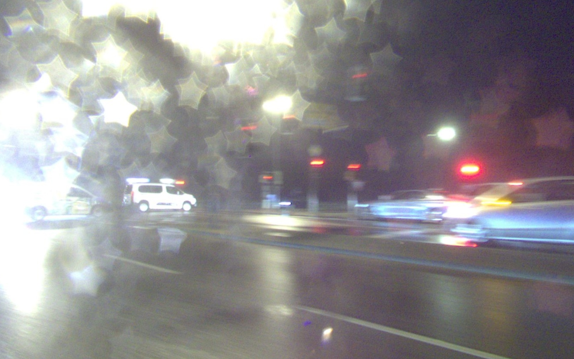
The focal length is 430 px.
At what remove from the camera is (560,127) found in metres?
38.1

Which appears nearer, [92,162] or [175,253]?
[175,253]

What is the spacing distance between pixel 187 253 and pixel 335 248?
128 inches

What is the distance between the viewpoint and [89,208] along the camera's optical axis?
68.4 feet

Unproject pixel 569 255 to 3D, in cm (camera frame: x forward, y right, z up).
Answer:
(781, 490, -128)

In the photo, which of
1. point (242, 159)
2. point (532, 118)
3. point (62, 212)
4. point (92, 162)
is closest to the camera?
point (242, 159)

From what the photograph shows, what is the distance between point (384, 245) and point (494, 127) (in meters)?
29.5

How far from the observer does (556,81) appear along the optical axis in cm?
3840

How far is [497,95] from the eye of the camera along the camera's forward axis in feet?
113

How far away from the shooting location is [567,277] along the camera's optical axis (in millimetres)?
6444

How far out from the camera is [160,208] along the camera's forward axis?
88.8 feet

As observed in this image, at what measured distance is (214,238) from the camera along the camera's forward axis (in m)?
12.2

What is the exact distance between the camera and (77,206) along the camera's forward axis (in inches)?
813

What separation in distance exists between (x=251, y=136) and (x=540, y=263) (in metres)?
8.24

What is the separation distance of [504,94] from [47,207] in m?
32.5

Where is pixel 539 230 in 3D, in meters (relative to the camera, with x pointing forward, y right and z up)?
(9.45, 5.31, -1.04)

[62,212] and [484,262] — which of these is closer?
[484,262]

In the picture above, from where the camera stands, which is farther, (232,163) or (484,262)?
(232,163)

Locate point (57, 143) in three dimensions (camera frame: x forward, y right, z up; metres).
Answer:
(65.66, -36.35, 5.54)

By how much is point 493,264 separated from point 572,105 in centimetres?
3098

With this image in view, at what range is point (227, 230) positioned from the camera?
43.0ft

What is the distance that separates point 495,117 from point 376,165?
38.6 feet

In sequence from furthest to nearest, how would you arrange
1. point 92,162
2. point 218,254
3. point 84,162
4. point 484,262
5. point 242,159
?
point 84,162 > point 92,162 > point 242,159 > point 218,254 > point 484,262
